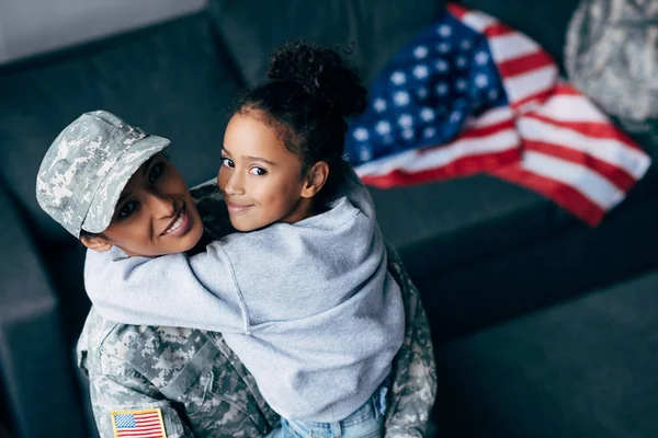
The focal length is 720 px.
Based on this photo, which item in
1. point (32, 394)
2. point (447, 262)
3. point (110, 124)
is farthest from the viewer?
point (447, 262)

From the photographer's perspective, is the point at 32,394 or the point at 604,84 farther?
the point at 604,84

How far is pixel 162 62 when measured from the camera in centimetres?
220

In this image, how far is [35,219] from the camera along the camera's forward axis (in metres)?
2.03

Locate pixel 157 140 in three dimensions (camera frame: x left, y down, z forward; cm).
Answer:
(25, -11, 104)

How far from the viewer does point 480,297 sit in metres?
2.29

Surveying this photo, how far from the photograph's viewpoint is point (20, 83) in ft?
6.82

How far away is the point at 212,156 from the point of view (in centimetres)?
216

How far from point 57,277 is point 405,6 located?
1446 mm

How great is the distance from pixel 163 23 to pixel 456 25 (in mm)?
992

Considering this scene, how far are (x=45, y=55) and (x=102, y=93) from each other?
257 mm

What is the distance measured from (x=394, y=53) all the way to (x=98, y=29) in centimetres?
102

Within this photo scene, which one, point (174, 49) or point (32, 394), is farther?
point (174, 49)

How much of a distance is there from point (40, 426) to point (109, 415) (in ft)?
2.97

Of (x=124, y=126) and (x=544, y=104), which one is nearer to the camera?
(x=124, y=126)

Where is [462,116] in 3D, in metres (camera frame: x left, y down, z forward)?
(-0.44, -0.34, 2.35)

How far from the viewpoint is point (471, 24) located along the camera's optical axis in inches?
98.2

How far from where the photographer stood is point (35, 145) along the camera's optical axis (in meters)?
2.03

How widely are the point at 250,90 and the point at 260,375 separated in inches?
18.1

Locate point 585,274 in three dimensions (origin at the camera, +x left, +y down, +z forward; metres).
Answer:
(-0.86, 0.19, 2.42)

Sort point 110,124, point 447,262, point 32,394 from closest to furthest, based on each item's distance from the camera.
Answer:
point 110,124
point 32,394
point 447,262

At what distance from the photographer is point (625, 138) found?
233 cm

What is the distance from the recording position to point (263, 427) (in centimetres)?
128
